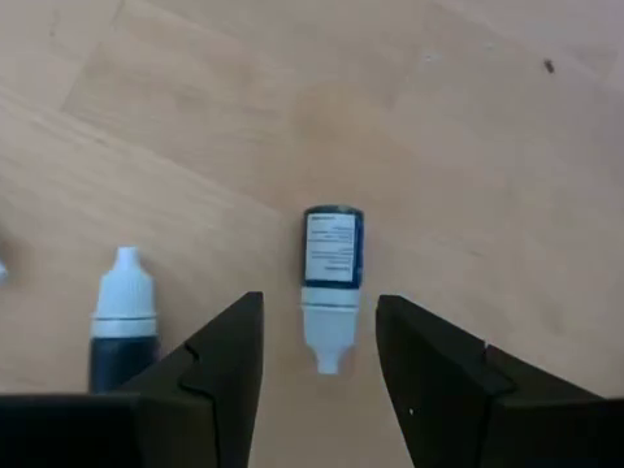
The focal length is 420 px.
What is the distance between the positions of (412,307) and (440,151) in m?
0.076

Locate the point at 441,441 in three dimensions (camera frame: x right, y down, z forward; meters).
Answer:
(0.022, 0.036, 0.074)

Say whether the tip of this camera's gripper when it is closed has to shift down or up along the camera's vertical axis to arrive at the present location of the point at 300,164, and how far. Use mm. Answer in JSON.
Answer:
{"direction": "up", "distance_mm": 43}

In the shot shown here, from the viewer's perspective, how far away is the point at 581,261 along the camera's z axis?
0.517ft

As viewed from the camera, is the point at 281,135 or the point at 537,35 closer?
the point at 281,135

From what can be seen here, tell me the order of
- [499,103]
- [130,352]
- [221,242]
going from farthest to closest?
[499,103]
[221,242]
[130,352]

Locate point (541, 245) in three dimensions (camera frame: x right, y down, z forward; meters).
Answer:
(0.081, 0.004, 0.156)

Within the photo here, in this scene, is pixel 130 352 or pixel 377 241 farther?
pixel 377 241

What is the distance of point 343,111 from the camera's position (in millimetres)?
149

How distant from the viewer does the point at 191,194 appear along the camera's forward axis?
0.136 meters

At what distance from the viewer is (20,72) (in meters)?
0.131

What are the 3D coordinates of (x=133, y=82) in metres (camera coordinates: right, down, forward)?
(-0.061, -0.051, 0.137)

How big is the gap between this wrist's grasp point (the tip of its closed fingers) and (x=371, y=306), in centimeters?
3.8

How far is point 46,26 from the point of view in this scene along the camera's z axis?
134 millimetres

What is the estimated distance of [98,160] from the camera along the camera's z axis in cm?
13.2

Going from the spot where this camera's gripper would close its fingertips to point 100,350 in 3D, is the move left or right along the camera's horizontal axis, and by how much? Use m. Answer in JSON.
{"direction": "left", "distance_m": 0.061}

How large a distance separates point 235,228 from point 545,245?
0.110 metres

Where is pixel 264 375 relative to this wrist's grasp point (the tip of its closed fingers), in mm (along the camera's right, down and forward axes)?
(-17, 26, 23)

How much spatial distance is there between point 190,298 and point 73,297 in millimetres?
36

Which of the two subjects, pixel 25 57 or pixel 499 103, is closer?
pixel 25 57

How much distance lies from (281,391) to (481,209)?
93 mm

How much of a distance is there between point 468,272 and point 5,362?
0.153m

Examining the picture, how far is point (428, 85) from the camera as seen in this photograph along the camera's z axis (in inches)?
6.14

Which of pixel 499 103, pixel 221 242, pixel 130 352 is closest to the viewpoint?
pixel 130 352

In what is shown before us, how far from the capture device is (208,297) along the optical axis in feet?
0.436

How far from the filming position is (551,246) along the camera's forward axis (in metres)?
0.156

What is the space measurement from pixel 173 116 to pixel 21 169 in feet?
0.170
